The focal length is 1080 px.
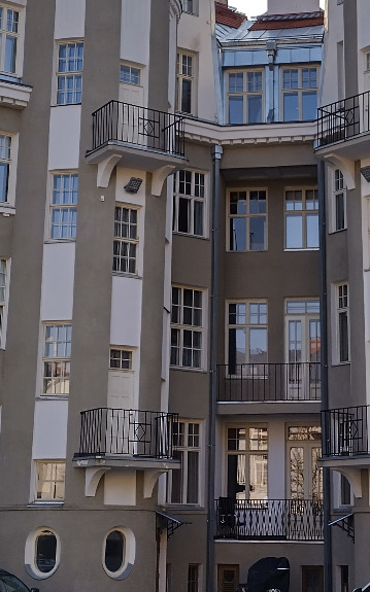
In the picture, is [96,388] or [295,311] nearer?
[96,388]

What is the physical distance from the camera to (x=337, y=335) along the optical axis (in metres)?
27.9

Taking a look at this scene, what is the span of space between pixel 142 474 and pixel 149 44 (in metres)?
10.5

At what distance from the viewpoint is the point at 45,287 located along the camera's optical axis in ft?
82.8

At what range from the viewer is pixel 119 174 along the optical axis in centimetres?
2574

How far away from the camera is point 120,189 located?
84.5 ft

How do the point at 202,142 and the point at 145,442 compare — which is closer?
the point at 145,442

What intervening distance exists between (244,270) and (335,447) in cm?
745

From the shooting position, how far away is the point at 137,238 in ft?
85.2

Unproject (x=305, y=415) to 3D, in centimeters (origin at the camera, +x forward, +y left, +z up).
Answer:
(2891, -323, -320)

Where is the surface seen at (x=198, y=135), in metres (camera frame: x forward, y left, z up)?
(29.35, -0.36, 4.36)

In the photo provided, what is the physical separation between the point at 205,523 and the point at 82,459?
18.9 feet

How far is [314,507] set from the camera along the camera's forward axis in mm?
28270

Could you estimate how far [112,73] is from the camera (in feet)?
85.8

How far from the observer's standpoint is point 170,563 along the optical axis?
27628 mm

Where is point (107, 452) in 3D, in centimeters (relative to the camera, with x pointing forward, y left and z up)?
(2391, 169, -344)

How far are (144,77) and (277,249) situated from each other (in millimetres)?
6556

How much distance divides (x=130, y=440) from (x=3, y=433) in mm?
2929

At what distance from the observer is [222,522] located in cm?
2871

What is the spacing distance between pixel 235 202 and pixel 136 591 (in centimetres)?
1198
